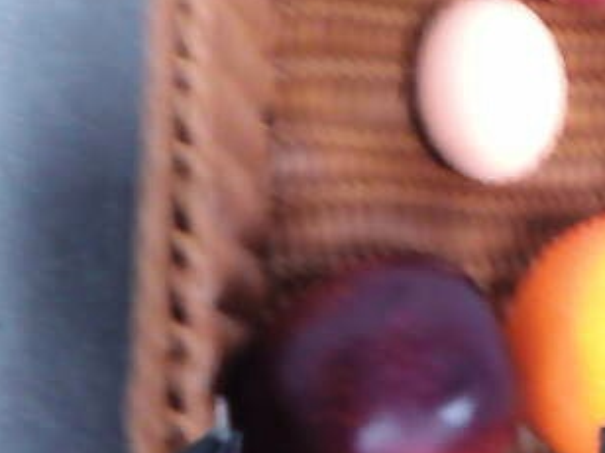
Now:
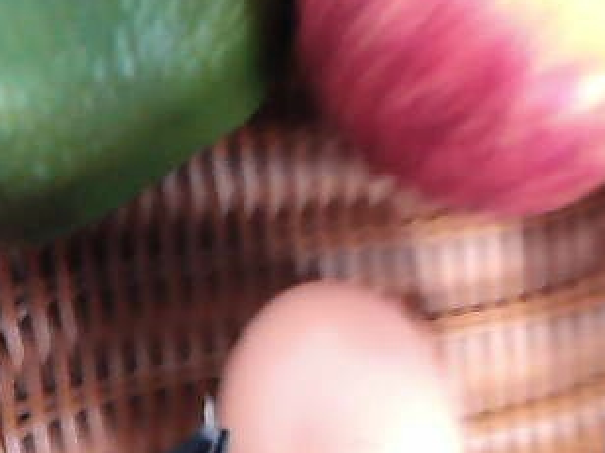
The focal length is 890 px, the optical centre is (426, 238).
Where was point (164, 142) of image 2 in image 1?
out of view
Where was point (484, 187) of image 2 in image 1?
out of view
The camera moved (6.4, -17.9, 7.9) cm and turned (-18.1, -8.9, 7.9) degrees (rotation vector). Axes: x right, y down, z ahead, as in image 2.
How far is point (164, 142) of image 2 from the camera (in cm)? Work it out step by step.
In image 1: out of view, so can't triangulate
Depth by eye ≈ 14.9 cm
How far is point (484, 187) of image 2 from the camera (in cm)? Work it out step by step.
In image 1: out of view, so can't triangulate
Depth by eye ≈ 14.2 cm
